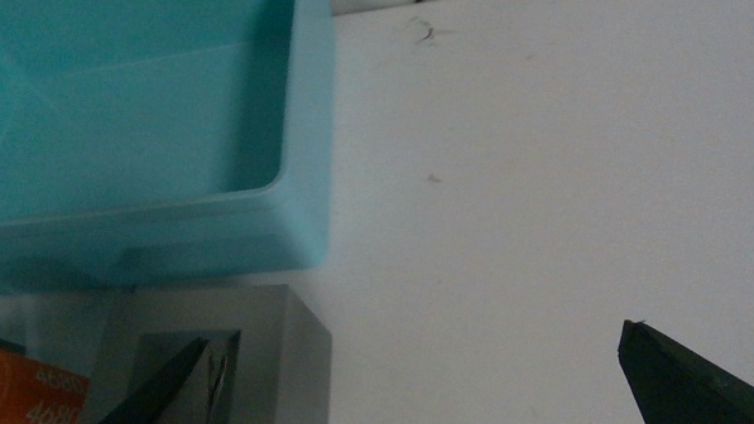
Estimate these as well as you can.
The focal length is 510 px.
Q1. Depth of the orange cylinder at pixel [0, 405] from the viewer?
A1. about 22.5 centimeters

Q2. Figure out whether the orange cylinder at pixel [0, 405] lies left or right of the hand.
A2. left

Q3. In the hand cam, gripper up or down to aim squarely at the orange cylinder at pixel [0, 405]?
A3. down

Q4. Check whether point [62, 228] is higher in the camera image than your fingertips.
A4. yes

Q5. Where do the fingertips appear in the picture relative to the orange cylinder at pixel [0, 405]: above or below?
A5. above

